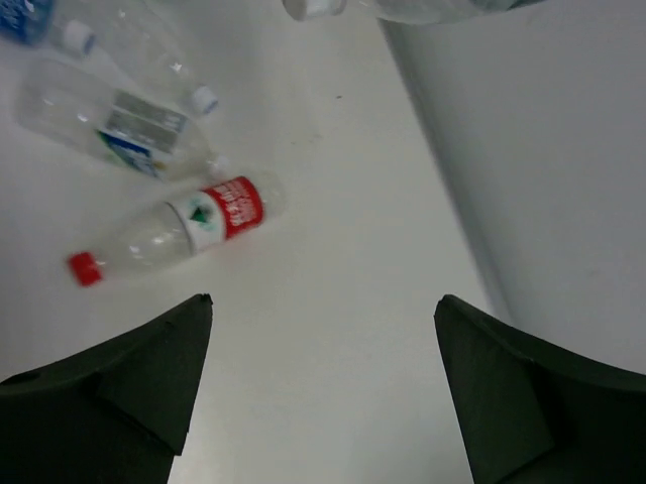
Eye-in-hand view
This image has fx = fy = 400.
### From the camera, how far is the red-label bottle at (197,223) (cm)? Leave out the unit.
39.5

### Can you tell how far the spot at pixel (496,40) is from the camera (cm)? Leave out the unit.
63.6

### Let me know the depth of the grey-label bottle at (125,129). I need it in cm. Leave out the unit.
38.3

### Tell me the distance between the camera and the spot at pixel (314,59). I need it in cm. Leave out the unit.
61.7

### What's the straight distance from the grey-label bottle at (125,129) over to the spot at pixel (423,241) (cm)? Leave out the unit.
43.5

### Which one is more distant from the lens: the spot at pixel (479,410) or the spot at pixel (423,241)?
spot at pixel (423,241)

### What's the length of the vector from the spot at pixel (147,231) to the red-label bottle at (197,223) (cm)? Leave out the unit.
4.6

